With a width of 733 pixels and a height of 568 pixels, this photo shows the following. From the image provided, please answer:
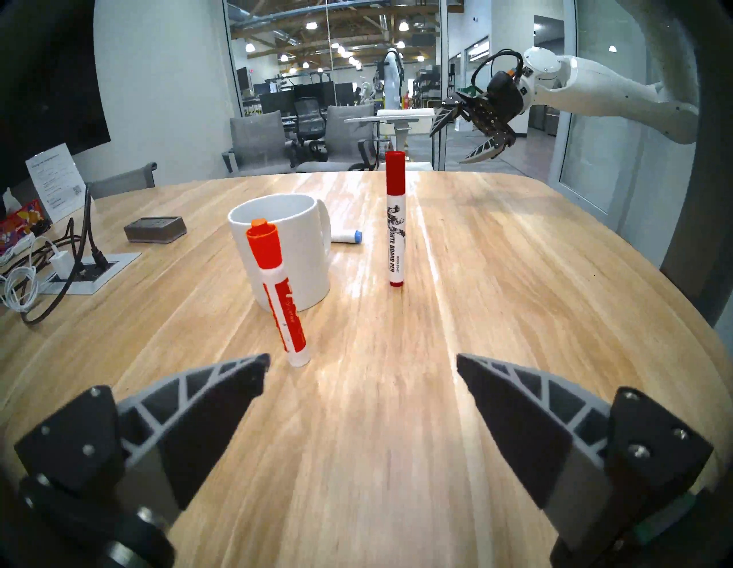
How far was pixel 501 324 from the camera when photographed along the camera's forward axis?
0.244 meters

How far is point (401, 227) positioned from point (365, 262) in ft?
0.322

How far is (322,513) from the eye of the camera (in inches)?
5.26

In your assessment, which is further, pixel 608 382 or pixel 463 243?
pixel 463 243

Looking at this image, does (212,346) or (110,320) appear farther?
(110,320)

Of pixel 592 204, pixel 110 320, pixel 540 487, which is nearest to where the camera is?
pixel 540 487

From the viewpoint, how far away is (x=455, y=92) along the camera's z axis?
1.578ft

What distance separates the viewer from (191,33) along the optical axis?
5.127 feet

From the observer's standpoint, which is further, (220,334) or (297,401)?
(220,334)

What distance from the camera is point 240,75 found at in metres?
3.699

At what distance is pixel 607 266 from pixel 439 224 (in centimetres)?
23.4

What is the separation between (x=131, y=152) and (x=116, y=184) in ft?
1.773

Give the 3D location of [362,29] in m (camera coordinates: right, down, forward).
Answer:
(-0.047, -4.901, 4.692)

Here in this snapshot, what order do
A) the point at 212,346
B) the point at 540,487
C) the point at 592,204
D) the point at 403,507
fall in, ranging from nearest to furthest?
1. the point at 540,487
2. the point at 403,507
3. the point at 212,346
4. the point at 592,204

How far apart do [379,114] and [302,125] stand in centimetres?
248.7

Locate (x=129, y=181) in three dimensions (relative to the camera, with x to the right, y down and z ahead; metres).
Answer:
(-0.926, -0.398, 0.944)

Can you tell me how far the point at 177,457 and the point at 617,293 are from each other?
1.263ft

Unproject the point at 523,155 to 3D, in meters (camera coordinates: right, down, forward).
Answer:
(2.521, -2.010, 4.125)

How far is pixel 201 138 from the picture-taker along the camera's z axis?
6.166 feet

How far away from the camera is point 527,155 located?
409.4 centimetres

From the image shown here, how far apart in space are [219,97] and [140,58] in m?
0.891

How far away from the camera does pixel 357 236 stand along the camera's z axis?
38.5 centimetres

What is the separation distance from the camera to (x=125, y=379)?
21.1cm
